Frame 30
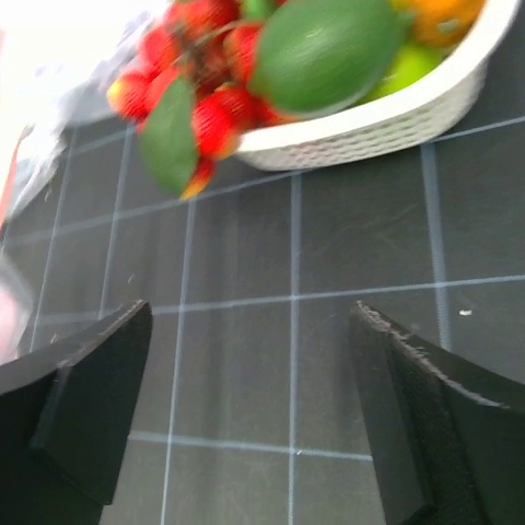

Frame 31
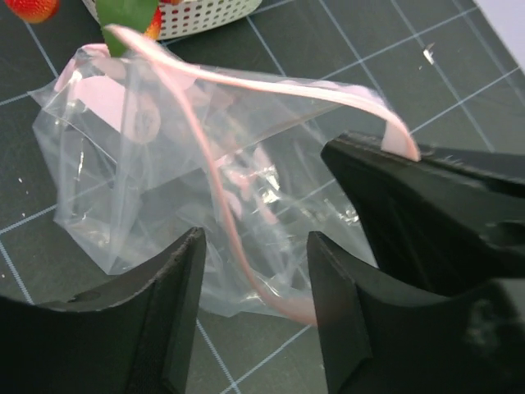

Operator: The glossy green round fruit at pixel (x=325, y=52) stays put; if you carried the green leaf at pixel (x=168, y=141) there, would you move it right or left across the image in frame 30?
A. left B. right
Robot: B
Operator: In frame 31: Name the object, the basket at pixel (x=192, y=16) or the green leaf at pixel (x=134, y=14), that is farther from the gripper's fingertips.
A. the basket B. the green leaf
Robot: A
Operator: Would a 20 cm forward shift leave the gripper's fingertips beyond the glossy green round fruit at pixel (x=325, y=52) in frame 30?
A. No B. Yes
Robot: B
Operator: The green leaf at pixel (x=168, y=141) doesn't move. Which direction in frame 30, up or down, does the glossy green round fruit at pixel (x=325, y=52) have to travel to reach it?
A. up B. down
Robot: B
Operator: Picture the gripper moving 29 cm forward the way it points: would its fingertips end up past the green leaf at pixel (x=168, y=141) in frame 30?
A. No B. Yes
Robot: B
